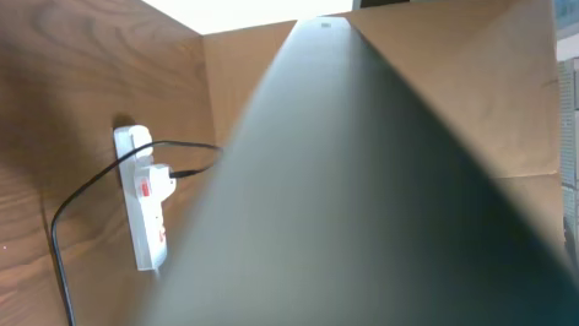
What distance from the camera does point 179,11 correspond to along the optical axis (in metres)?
0.763

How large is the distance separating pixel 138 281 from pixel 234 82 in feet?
1.780

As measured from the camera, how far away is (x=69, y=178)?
1.459 ft

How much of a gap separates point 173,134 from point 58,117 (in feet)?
0.984

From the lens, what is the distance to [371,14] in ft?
2.855

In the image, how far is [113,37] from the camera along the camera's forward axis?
0.567m

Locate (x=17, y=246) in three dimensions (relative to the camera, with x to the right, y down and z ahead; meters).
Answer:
(-0.249, 0.077, 0.364)

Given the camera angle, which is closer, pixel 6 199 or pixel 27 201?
pixel 6 199

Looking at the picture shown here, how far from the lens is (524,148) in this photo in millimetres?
845

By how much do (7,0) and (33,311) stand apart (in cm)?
29.9

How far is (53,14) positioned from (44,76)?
0.079 metres

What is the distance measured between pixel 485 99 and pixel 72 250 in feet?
2.650

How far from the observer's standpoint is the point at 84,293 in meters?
0.446

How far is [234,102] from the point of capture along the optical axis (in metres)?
0.961

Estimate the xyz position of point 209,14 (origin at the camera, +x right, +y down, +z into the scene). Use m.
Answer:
(-0.161, -0.299, 0.808)

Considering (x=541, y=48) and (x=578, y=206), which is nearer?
(x=541, y=48)

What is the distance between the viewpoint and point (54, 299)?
0.402m

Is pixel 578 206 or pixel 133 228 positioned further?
pixel 578 206

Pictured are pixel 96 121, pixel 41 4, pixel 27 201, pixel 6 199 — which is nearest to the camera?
pixel 6 199

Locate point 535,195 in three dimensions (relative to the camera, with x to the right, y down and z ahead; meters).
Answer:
(0.535, 0.071, 0.852)

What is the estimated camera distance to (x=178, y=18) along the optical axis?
802 mm

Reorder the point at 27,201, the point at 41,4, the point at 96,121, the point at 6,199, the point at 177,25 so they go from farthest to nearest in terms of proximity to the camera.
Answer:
the point at 177,25 → the point at 96,121 → the point at 41,4 → the point at 27,201 → the point at 6,199

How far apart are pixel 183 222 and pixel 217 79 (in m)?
0.385
